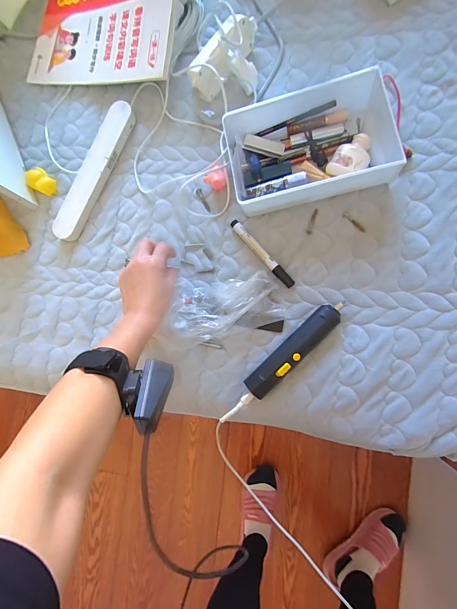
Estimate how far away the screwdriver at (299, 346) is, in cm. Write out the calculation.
Opposite edges: (250, 393), (341, 305)
True span across the view ≈ 18.0 cm
Apparent span = sqrt((341 - 250)^2 + (393 - 305)^2) = 127 px
Focal length ≈ 300 px
Distance = focal length * true span / apparent span = 300 * 18.0 / 127 = 42.5 cm
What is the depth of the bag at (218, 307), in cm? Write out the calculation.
Opposite edges: (166, 321), (282, 310)
True span across the view ≈ 16.9 cm
Apparent span = sqrt((282 - 166)^2 + (321 - 310)^2) = 117 px
Distance = focal length * true span / apparent span = 300 * 16.9 / 117 = 43.3 cm
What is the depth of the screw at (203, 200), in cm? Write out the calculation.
Opposite edges: (197, 188), (209, 212)
True span across the view ≈ 4.5 cm
Apparent span = sqrt((209 - 197)^2 + (212 - 188)^2) = 27 px
Distance = focal length * true span / apparent span = 300 * 4.5 / 27 = 50.0 cm
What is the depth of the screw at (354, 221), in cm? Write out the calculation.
Opposite edges: (343, 213), (365, 232)
True span across the view ≈ 4.3 cm
Apparent span = sqrt((365 - 343)^2 + (232 - 213)^2) = 29 px
Distance = focal length * true span / apparent span = 300 * 4.3 / 29 = 44.5 cm
